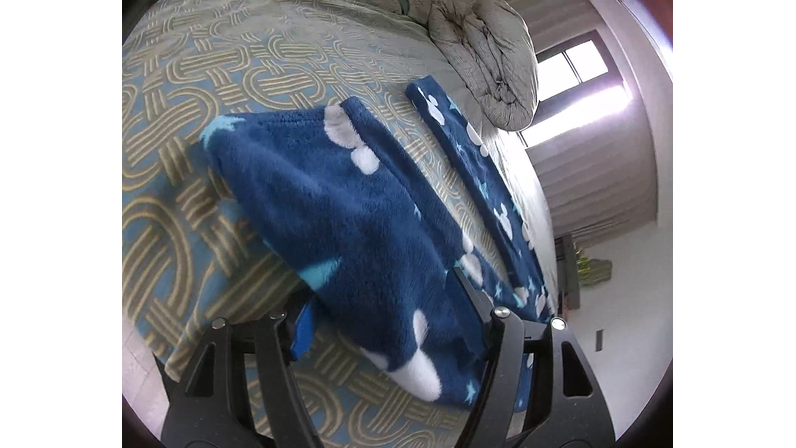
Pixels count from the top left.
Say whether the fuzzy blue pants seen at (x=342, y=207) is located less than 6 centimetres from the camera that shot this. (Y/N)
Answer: N
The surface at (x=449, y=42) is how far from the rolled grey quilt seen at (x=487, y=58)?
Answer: 14.8 centimetres
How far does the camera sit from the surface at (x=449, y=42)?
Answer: 54.7 centimetres
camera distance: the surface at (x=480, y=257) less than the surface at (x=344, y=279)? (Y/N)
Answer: N
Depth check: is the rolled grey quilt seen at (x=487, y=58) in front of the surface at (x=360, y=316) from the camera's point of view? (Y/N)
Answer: N
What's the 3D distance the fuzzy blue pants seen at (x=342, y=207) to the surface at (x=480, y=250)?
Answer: 25.4 centimetres
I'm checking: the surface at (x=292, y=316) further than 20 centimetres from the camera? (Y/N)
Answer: N
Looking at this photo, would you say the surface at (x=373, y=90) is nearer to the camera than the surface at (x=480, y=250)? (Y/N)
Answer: Y
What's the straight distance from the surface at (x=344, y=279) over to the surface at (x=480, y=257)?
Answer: 20.1 centimetres
